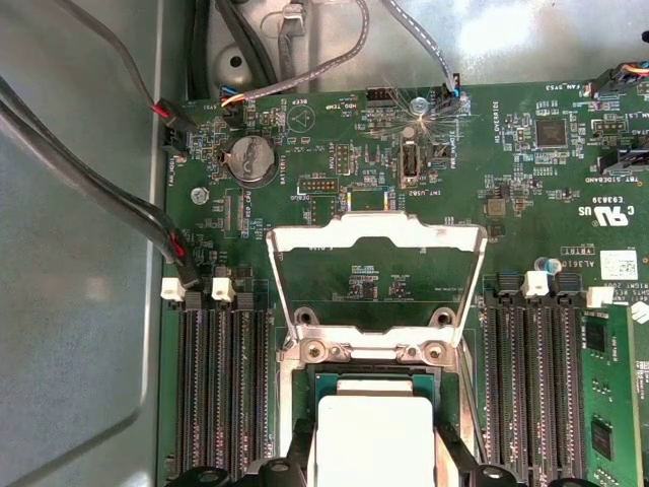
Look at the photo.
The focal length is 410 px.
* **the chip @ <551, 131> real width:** 1.1 cm
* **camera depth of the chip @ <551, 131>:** 16.1 cm
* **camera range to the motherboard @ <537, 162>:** 16.0 cm
